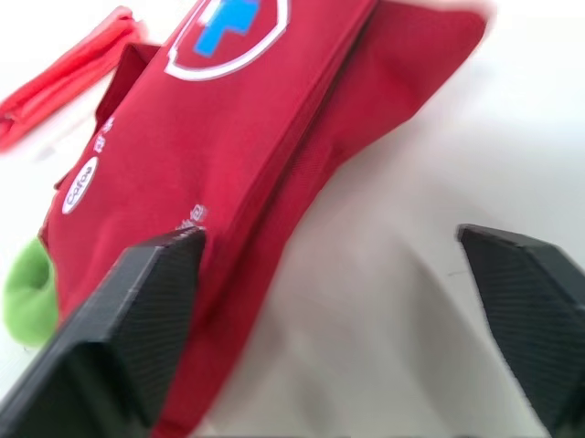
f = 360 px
How far away from the viewer does the point at (x=162, y=157) sit?
=> 13.4 cm
In this picture, how far from the camera is the point at (x=181, y=260)?
=> 8.1 cm
What's nearer the camera in this picture, the point at (x=143, y=174) or the point at (x=249, y=281)?
=> the point at (x=249, y=281)
Between the point at (x=228, y=102) and the point at (x=36, y=100), how much farther out is the latter?
=> 23.3 cm
I'm checking: the point at (x=143, y=303) further than 20 cm from the camera? (yes/no)
=> no
How far is the point at (x=228, y=102) located from the point at (x=143, y=174)?
=> 4.4 cm
